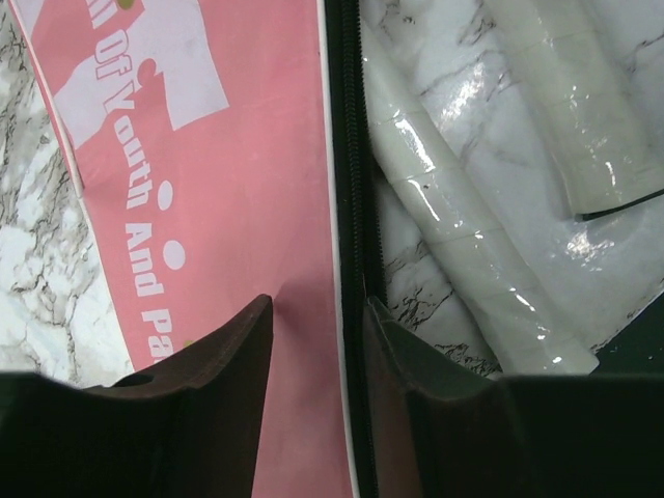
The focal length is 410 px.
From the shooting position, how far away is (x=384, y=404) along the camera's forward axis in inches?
3.29

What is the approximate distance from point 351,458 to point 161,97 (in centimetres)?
16.7

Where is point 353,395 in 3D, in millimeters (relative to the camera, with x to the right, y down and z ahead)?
(7, 53, 152)

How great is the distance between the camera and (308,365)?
0.16 metres

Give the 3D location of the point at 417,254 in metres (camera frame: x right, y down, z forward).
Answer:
(0.035, 0.000, 0.170)

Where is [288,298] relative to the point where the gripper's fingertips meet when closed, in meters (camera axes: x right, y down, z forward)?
(-0.012, -0.001, 0.011)

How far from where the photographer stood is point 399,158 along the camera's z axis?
14.9cm

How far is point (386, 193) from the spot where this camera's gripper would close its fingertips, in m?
0.06

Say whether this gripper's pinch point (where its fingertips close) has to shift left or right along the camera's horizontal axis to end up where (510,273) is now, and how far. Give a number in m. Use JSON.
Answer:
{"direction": "right", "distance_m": 0.068}

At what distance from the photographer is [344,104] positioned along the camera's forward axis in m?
0.14

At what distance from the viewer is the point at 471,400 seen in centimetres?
4.1

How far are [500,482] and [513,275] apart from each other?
0.381 feet

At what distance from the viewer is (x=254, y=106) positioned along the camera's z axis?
155 millimetres

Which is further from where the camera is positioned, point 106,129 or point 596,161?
point 106,129

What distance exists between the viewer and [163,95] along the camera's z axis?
171 mm

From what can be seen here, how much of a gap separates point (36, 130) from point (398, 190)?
0.695 feet

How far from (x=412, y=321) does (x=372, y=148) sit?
73mm

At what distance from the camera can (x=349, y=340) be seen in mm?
152

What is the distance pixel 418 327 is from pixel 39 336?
0.737ft

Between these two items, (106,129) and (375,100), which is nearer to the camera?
(375,100)

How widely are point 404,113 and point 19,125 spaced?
0.735ft

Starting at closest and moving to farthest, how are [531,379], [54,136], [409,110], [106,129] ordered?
[531,379], [409,110], [106,129], [54,136]

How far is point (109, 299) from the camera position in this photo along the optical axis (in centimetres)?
22.2

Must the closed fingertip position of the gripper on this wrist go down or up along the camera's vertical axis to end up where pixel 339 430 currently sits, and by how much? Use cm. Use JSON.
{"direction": "down", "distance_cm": 5.0}

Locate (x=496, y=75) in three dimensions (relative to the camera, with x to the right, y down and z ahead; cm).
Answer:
(6.2, -6.8, 15.4)

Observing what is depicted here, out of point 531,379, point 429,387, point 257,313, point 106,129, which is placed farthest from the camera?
point 106,129

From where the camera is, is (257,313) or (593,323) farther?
(593,323)
